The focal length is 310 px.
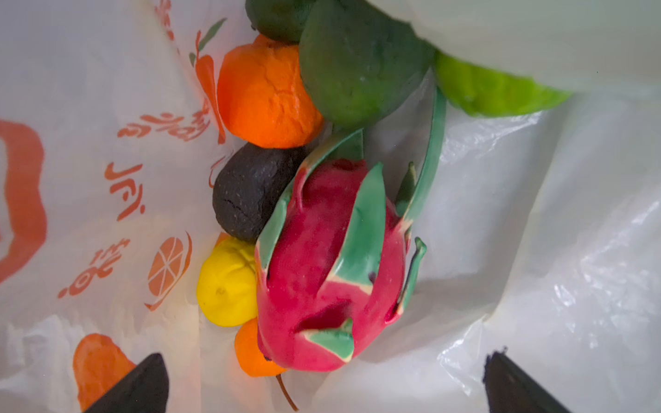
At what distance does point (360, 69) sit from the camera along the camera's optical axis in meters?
0.127

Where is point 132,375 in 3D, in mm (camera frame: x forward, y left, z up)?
(84, 52, -41)

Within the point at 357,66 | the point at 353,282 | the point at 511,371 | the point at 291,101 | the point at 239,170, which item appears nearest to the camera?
the point at 511,371

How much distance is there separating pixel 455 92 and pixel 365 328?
0.397ft

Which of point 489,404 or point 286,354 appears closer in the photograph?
point 489,404

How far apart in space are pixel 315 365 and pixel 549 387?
0.160 meters

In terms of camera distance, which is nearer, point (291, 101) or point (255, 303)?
point (291, 101)

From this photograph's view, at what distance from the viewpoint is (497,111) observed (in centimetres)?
13.8

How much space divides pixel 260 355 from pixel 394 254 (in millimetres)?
138

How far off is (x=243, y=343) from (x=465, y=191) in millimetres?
197

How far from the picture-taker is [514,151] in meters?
0.184

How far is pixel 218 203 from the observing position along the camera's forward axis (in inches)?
9.06

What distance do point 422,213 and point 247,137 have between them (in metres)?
0.127

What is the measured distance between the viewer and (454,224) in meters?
0.212

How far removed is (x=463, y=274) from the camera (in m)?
0.219

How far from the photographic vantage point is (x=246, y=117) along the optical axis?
17.8cm

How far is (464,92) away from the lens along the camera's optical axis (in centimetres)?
14.0

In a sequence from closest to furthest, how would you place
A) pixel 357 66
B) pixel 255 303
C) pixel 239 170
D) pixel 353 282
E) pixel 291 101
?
pixel 357 66 → pixel 353 282 → pixel 291 101 → pixel 239 170 → pixel 255 303

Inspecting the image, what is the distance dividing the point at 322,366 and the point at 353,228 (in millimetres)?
81

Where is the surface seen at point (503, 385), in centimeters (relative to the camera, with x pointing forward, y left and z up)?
(8.7, -4.7, -4.5)

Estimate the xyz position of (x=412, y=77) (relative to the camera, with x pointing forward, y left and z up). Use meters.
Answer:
(0.133, -0.035, 0.053)

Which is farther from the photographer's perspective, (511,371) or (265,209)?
(265,209)

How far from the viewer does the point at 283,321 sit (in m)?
0.171
